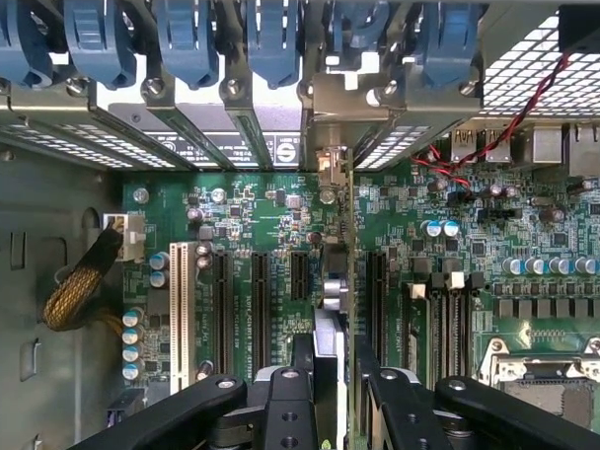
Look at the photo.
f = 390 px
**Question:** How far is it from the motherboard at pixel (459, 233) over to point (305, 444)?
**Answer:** 17 cm.

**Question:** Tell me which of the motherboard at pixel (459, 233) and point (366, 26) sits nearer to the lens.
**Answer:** Point (366, 26).

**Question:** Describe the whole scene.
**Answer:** The photo looks down into an open metal computer case with a green circuit board full of slots, capacitors and connectors. A thin card stands upright near the middle, with the black gripper reaching in from the bottom. Blue plastic latches line the top, a bundled cable plugs in at the left, and red and black wires run across the upper right.

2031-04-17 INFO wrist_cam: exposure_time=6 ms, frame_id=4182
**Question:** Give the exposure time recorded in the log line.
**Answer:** 6 ms

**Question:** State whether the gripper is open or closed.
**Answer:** The gripper looks closed around the thin upright card.

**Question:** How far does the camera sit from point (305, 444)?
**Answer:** 7 cm.

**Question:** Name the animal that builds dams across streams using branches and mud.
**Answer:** The beaver builds dams from branches and mud.

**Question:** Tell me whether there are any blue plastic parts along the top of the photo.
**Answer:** Yes, there are several.

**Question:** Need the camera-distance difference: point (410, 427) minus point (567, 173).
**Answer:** -11 cm.

